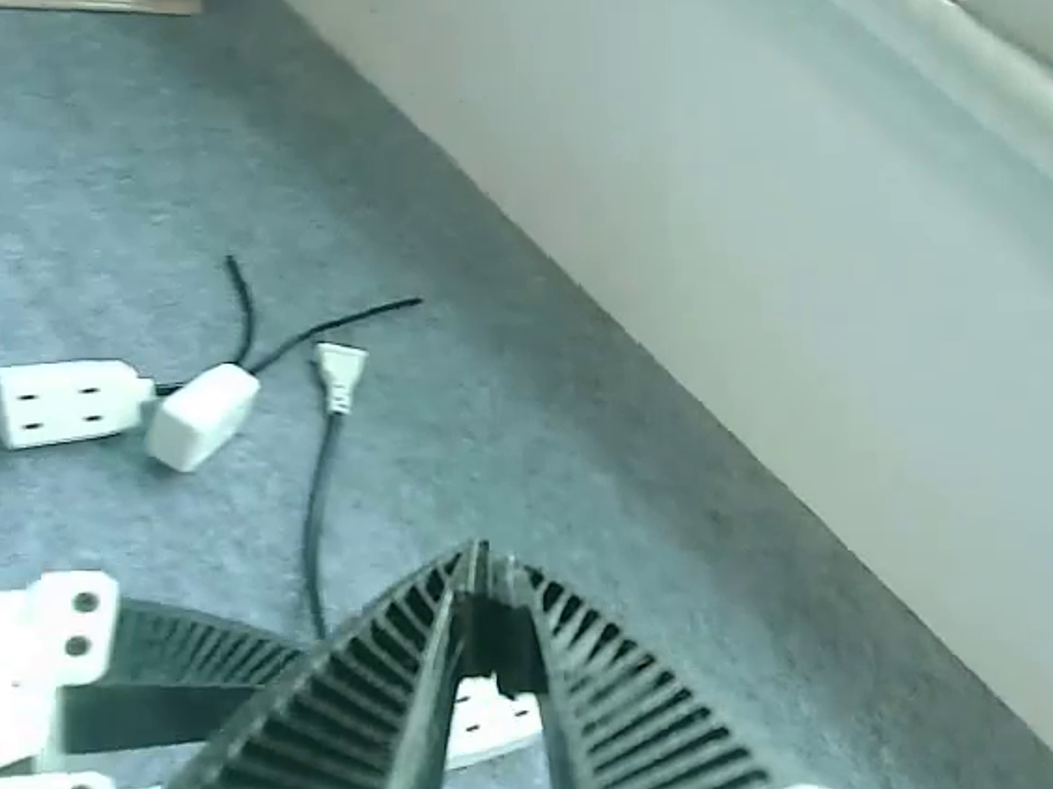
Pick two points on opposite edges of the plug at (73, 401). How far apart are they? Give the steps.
Actual size: about 3.1 cm
Edge pixels: (70, 363), (76, 439)
Size in pixels = sqrt((76 - 70)^2 + (439 - 363)^2) = 76 px
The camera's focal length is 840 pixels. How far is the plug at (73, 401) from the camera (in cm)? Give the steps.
Distance = focal length * actual size / size in pixels = 840 * 3.1 / 76 = 34.3 cm
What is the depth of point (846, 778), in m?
0.412
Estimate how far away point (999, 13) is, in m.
0.372
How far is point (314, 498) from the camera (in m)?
0.377
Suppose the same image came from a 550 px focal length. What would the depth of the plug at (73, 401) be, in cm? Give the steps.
Distance = focal length * actual size / size in pixels = 550 * 3.1 / 76 = 22.4 cm
